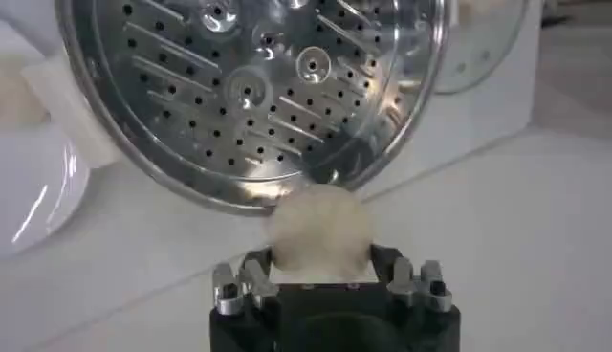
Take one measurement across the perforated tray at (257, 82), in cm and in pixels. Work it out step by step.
True span ≈ 27.4 cm
Edge pixels: (92, 108), (425, 108)
Span in the image = 425 - 92 = 333 px
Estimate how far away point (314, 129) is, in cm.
34.6
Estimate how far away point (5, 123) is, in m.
0.36
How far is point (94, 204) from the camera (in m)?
0.43
